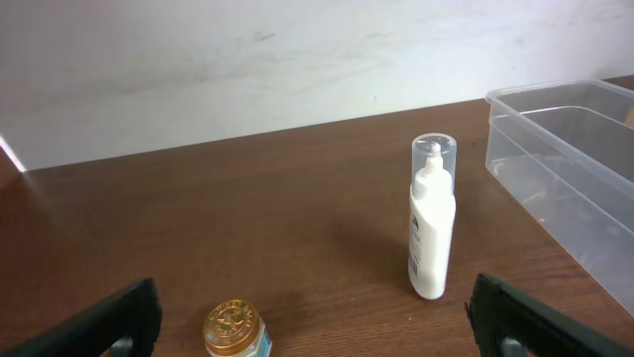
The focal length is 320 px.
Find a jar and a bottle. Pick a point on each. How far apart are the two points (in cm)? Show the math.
Jar: at (234, 328), depth ≈ 22.0 cm
Bottle: at (432, 201), depth ≈ 22.5 cm
Gap across the image ≈ 16.3 cm
Depth gap = 22.5 − 22.0 = 0.5 cm
Distance = √(gap across the image² + depth gap²) = √(16.3² + 0.5²) = 16.3 cm
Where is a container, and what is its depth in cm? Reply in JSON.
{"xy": [560, 149], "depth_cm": 27.2}
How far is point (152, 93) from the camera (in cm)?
57.6
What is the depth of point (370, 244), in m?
0.341
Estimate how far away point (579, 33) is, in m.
0.575
